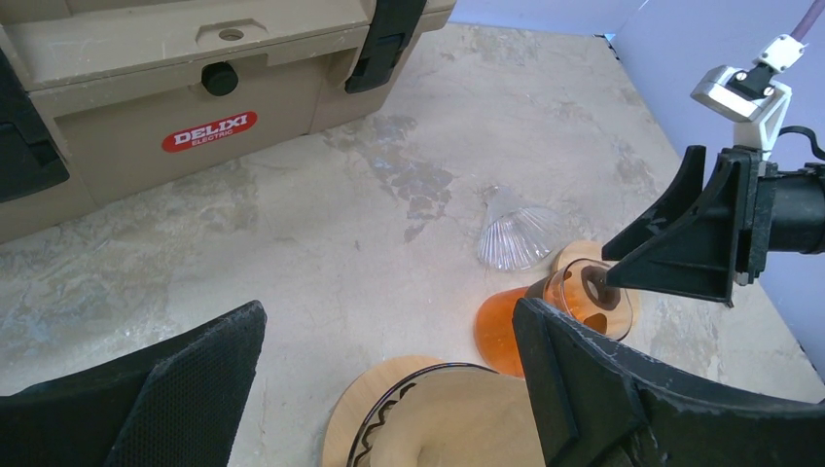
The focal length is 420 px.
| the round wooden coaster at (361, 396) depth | 14 in |
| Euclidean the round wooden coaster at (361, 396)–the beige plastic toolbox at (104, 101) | 11 in |
